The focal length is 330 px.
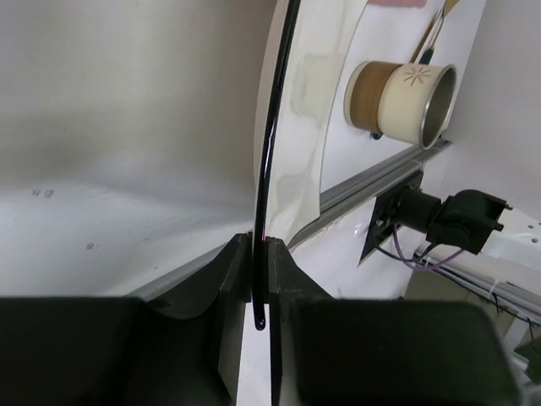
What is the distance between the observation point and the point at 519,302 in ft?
2.419

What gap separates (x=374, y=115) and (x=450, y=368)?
0.317 metres

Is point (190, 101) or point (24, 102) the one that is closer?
point (24, 102)

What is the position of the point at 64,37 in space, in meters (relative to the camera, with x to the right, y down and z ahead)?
(-0.088, -0.072, 0.140)

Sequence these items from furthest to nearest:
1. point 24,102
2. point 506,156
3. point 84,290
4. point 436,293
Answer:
1. point 436,293
2. point 506,156
3. point 84,290
4. point 24,102

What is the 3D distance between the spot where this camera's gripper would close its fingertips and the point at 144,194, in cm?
8.7

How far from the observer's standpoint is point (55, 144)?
0.152 m

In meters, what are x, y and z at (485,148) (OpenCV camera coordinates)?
(0.459, -0.123, 0.702)

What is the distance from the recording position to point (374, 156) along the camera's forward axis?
1.459 ft

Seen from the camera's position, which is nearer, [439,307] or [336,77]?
[439,307]

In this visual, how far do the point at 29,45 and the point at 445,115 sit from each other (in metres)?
0.344

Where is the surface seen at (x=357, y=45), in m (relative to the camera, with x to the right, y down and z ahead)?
(0.083, -0.153, 0.314)

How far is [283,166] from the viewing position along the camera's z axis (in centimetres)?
24.6

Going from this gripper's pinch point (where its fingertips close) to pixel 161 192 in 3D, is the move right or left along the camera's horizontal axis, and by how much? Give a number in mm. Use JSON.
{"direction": "left", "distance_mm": 62}

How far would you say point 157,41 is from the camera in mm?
170

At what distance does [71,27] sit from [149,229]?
0.115m

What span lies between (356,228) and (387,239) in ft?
0.570

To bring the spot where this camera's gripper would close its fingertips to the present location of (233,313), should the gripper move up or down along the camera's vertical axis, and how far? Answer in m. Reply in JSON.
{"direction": "down", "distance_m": 0.017}

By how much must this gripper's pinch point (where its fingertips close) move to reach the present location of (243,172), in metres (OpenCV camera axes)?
(-0.015, -0.042, 0.108)

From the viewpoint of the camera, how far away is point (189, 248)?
0.799 feet

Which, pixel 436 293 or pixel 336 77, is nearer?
pixel 336 77

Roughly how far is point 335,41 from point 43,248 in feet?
0.798

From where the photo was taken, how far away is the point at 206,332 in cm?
6.4

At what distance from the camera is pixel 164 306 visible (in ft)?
0.227

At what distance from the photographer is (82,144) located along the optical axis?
161mm

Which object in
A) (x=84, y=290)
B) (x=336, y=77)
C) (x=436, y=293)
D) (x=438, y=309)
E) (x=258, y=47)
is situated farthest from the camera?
(x=436, y=293)
